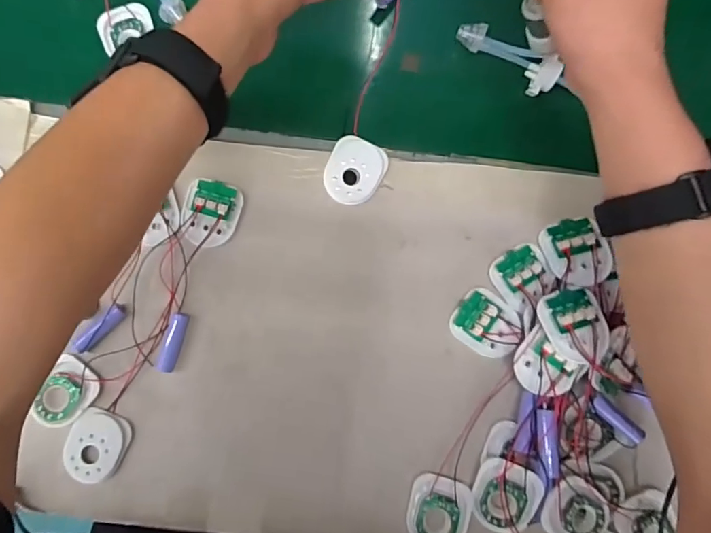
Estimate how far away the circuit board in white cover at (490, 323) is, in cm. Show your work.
Opposite edges: (459, 302), (515, 348)
Physical size ≈ 6.2 cm
Size in the image = √((515 - 459)² + (348 - 302)²) = 72 px
Focal length ≈ 480 px
Depth = focal length · physical size / size in the image = 480 · 6.2 / 72 = 41.3 cm
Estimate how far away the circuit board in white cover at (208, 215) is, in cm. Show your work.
Opposite edges: (212, 179), (212, 248)
Physical size ≈ 5.8 cm
Size in the image = 248 - 179 = 69 px
Depth = focal length · physical size / size in the image = 480 · 5.8 / 69 = 40.3 cm
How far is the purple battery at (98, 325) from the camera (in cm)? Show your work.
Opposite edges: (74, 353), (123, 305)
Physical size ≈ 5.7 cm
Size in the image = √((123 - 74)² + (353 - 305)²) = 69 px
Depth = focal length · physical size / size in the image = 480 · 5.7 / 69 = 39.7 cm
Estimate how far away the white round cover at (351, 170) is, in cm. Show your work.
Opposite edges: (368, 141), (338, 202)
Physical size ≈ 5.8 cm
Size in the image = √((368 - 338)² + (202 - 141)²) = 68 px
Depth = focal length · physical size / size in the image = 480 · 5.8 / 68 = 40.9 cm
